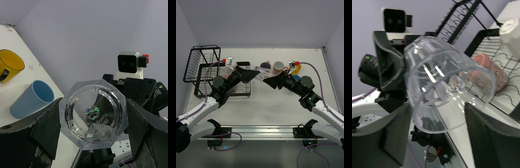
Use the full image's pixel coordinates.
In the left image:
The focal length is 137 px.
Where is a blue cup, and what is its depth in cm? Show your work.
Position in the image: (33, 99)
Endpoints: (16, 118), (48, 85)
Size in the image = sqrt((48 - 16)^2 + (118 - 85)^2) = 46 px
True size ≈ 14.4 cm
Distance = focal length * true size / size in the image = 137 * 14.4 / 46 = 42.9 cm
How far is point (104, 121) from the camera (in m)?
0.124
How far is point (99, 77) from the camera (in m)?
0.768
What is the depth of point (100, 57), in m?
0.747
